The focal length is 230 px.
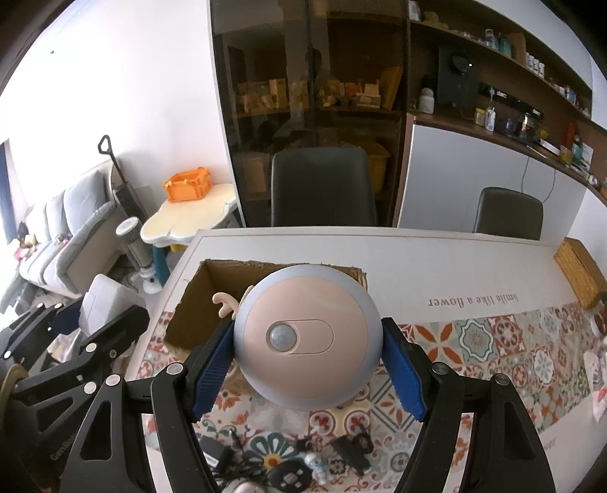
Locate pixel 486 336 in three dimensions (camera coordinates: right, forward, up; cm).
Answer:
(35.9, 34.9, -15.0)

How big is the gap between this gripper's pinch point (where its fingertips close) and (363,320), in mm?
41

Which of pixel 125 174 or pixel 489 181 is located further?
pixel 125 174

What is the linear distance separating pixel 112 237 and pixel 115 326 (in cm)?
200.5

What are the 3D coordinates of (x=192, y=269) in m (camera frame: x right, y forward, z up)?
(-0.285, 0.536, -0.020)

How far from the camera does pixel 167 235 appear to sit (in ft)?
3.577

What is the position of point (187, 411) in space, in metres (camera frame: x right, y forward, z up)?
(-0.039, 0.057, -0.049)

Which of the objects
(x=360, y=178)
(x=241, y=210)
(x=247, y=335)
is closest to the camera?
(x=247, y=335)

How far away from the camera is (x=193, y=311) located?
11.54 inches

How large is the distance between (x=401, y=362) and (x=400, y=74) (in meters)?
1.117

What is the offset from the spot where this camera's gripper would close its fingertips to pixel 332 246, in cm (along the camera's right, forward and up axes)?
(6.2, 43.6, 7.2)

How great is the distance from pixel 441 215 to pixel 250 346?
3.901 ft

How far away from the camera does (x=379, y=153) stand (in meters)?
1.063

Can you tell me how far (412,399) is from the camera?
0.064 meters

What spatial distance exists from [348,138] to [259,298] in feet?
3.767

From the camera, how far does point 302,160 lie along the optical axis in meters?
0.812

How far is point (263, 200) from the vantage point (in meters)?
1.259

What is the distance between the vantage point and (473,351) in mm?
332

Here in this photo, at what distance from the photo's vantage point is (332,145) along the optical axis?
106.1 centimetres

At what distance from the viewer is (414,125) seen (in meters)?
0.765

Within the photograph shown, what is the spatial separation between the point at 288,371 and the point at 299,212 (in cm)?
83.1

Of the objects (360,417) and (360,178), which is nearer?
(360,417)

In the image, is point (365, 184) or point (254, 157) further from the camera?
point (254, 157)

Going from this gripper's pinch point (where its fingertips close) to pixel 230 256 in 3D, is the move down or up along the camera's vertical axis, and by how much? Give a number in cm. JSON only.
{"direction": "up", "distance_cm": 4.8}

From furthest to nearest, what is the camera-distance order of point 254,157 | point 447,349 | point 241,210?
point 241,210 → point 254,157 → point 447,349

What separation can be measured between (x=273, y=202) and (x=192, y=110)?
3.299ft

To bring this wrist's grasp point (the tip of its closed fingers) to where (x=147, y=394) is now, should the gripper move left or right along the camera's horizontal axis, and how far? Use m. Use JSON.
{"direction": "left", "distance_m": 0.058}
